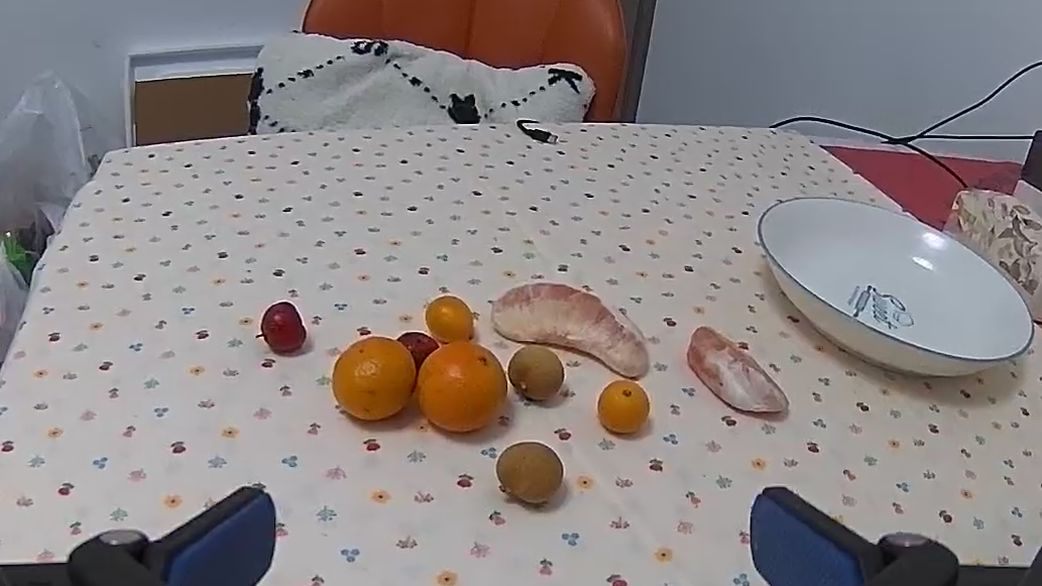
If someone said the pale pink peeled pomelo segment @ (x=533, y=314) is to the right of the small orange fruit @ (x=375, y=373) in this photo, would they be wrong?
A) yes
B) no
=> B)
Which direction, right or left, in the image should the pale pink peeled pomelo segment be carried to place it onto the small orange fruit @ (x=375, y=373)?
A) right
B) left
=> B)
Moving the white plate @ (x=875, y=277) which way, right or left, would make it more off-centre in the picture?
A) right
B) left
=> A)
